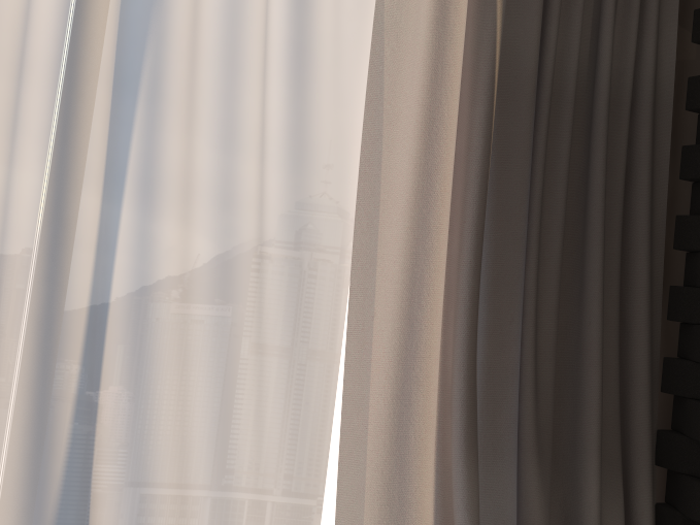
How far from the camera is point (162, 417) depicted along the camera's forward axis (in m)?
1.97

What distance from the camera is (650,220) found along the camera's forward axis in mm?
2493

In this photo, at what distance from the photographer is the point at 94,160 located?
1856mm

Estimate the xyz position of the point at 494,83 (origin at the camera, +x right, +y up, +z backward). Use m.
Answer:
(0.36, 0.45, -2.22)

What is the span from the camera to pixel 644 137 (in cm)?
251

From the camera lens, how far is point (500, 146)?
2321mm

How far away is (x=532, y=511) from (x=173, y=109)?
1290 mm

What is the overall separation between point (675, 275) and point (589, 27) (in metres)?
0.77

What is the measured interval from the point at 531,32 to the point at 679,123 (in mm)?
638

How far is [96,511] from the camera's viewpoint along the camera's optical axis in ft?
6.49

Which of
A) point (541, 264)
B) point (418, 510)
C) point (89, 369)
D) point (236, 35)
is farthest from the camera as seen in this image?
point (541, 264)

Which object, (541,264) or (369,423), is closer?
(369,423)

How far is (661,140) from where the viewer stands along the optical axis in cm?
256

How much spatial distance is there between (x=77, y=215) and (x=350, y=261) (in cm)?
64

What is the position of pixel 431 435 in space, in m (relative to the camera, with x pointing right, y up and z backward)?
(0.19, -0.41, -2.17)

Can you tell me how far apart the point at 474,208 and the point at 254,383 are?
0.66 m

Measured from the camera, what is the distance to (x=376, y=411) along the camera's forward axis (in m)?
2.21

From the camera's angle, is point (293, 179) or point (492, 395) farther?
point (492, 395)

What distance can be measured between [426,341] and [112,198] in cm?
78

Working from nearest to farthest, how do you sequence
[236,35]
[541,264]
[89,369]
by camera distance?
1. [89,369]
2. [236,35]
3. [541,264]

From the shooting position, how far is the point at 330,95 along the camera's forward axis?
212 centimetres

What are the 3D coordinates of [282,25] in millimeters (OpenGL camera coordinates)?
(-156, 555, -2118)

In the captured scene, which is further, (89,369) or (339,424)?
(339,424)
